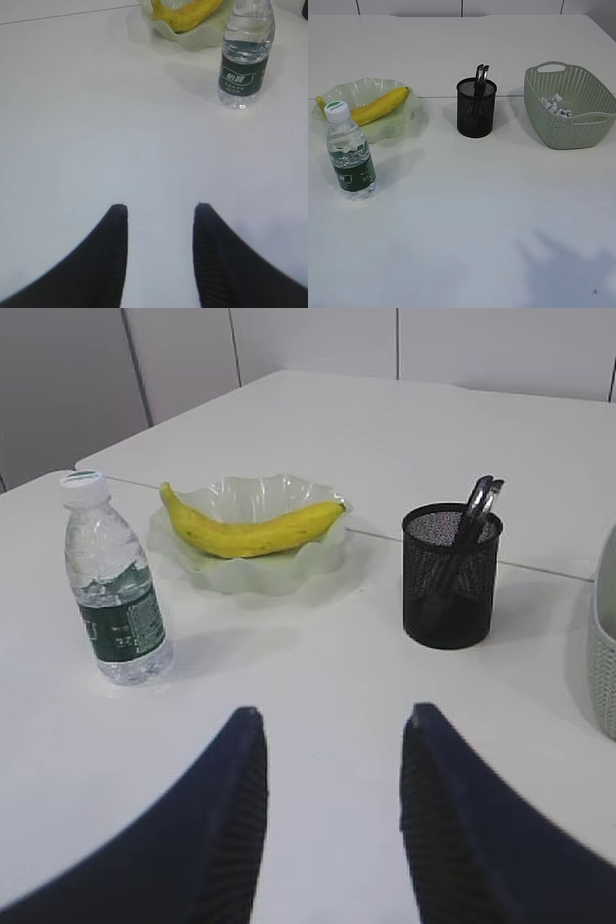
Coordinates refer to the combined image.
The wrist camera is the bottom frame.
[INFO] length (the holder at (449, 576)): 129 millimeters.
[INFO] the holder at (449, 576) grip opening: 75 millimeters.
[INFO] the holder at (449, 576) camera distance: 508 millimeters.
